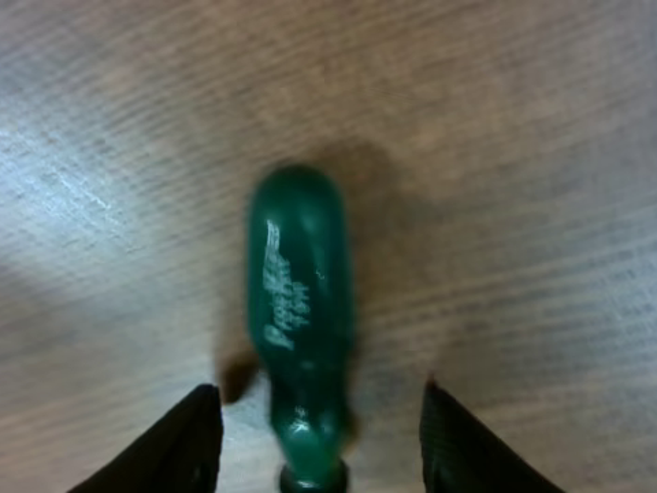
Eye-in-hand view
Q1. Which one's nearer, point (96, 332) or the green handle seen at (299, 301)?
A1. green handle seen at (299, 301)

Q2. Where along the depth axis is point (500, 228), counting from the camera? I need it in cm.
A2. 8.5

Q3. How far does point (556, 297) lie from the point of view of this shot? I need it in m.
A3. 0.089

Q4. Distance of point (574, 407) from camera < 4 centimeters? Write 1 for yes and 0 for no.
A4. 0

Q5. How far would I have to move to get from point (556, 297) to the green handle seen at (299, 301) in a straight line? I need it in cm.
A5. 5.2

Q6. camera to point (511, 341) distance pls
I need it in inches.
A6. 3.6

